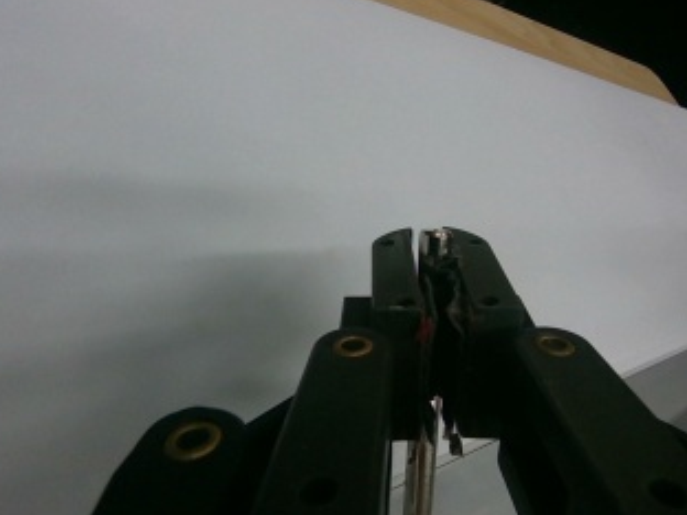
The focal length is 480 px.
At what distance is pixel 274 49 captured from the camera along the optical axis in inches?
7.03

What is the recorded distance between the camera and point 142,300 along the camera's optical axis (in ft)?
0.37

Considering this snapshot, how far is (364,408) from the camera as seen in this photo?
0.06m

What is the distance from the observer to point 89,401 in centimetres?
9.8

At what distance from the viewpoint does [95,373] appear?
101 millimetres

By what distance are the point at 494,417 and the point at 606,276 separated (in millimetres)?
170

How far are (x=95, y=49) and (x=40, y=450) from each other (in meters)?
0.11

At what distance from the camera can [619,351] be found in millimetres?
192

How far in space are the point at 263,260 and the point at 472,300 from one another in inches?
2.78

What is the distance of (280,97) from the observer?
16.7 centimetres

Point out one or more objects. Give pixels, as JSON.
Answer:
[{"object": "thin metal post", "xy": [421, 476]}]

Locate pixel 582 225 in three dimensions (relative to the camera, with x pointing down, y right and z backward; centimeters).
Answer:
(-1.6, 11.9, -22.8)

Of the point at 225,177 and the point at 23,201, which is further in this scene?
the point at 225,177

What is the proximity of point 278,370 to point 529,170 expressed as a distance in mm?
169

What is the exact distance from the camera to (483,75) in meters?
0.25

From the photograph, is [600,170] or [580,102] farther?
[580,102]

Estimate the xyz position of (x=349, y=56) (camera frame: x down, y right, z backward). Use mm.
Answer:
(-85, 3, -200)

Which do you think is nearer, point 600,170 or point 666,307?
point 666,307
